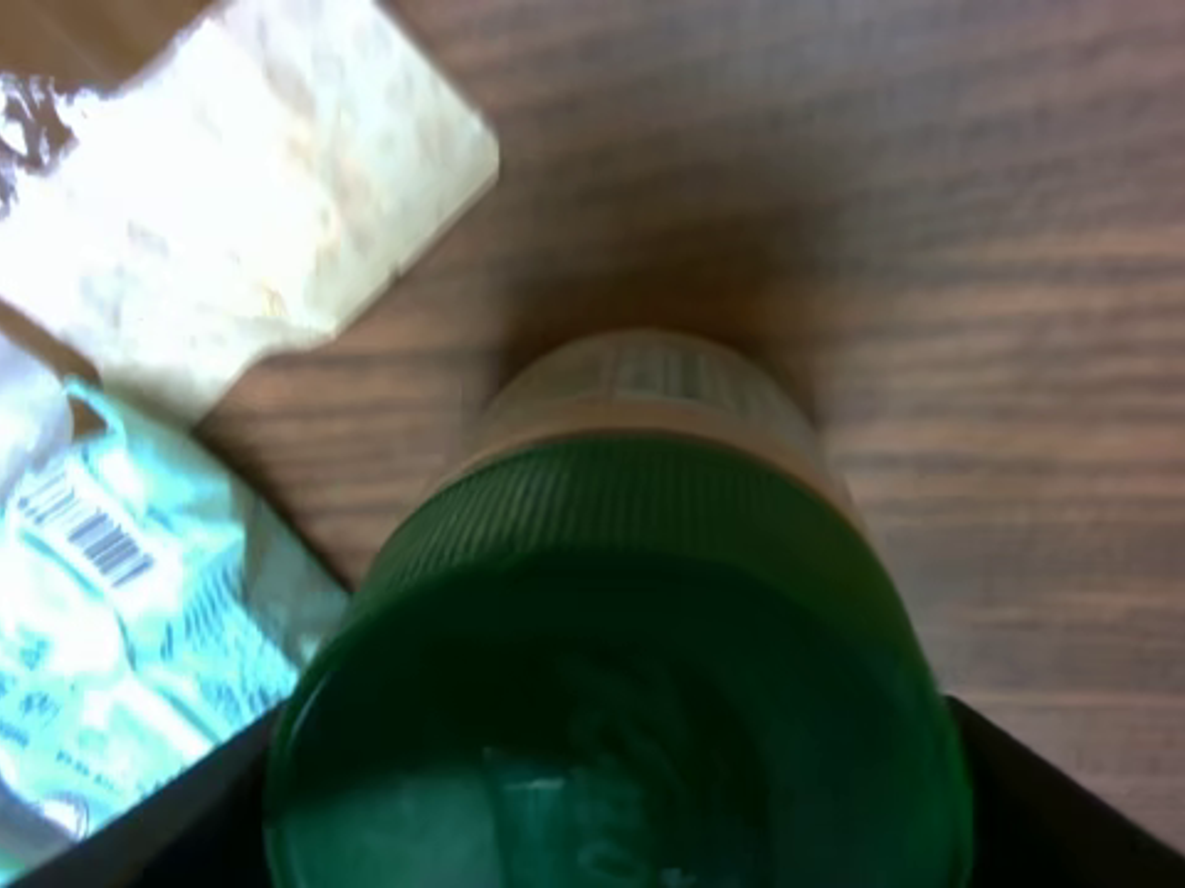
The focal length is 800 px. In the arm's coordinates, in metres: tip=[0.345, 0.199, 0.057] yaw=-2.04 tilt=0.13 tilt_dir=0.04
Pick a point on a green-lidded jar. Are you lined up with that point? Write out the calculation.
Green-lidded jar: pixel (615, 704)
Where the gripper would land: (671, 518)
Offset right in the image ≈ -0.001 m
Offset up in the image ≈ 0.023 m (as if seen from straight overhead; perspective puts the point's pixel below the landing spot)
Image right, in the arm's axes = (cos(yaw), sin(yaw)) = (cos(-2.04), sin(-2.04)) = (-0.452, -0.892)
Image up, in the arm's axes = (-sin(yaw), cos(yaw)) = (0.892, -0.452)
Move = offset right × image right + offset up × image up = -0.001 × (-0.452, -0.892) + 0.023 × (0.892, -0.452) = (0.021, -0.010) m
Goal = tip + move = (0.345, 0.199) + (0.021, -0.010) = (0.366, 0.189) m
Length of the move = √(0.021² + (-0.010)²) = 0.023 m
Lined up (within 0.02 m)? 0.023 ≥ 0.02, so no
